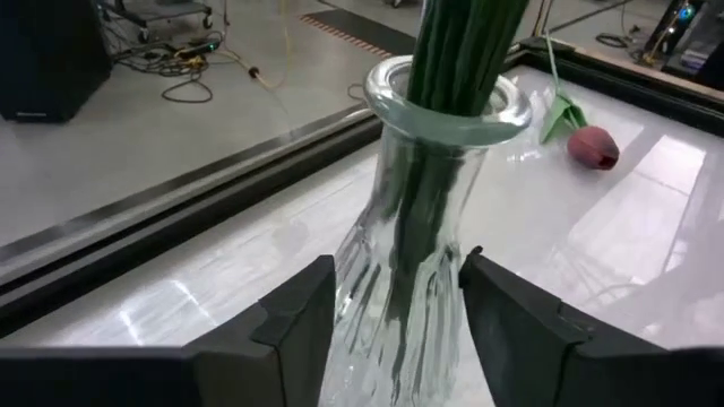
Comparing pixel (x=146, y=34) with pixel (x=86, y=216), the nearer to the camera is pixel (x=86, y=216).
Along the camera's viewing axis, pixel (x=556, y=358) is 0.06 m out.
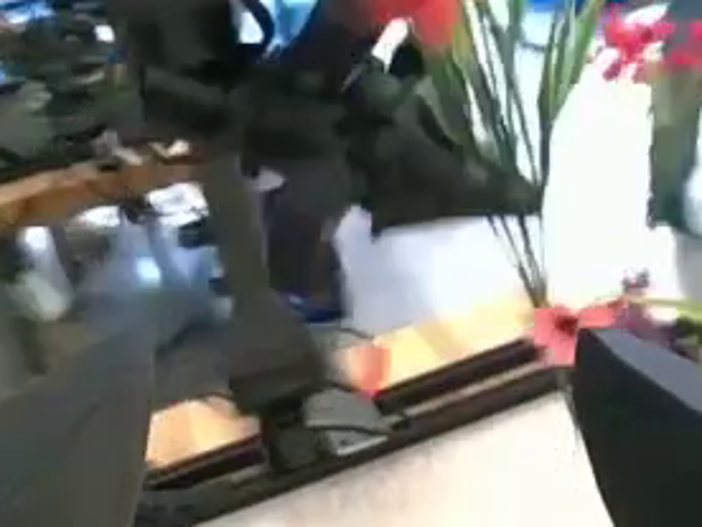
Comparing pixel (x=90, y=131) with pixel (x=176, y=352), the nearer to the camera is pixel (x=90, y=131).
Along the camera's viewing axis, pixel (x=446, y=413) is 0.80 m out.
